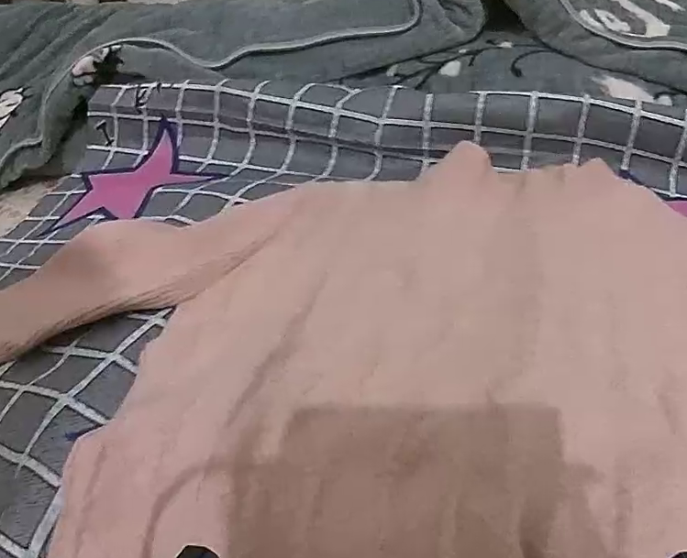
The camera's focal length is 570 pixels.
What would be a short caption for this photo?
Garment spread out on a bed
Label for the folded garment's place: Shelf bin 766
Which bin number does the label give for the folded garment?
The label gives bin number 766.
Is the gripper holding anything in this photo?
No, the gripper doesn't appear to be holding anything.
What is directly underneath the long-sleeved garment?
A grey and white checked cloth
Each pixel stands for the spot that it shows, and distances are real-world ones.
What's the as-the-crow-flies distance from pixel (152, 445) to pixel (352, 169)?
Around 34.6 centimeters.
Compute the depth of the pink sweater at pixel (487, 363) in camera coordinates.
Around 24.2 centimeters.
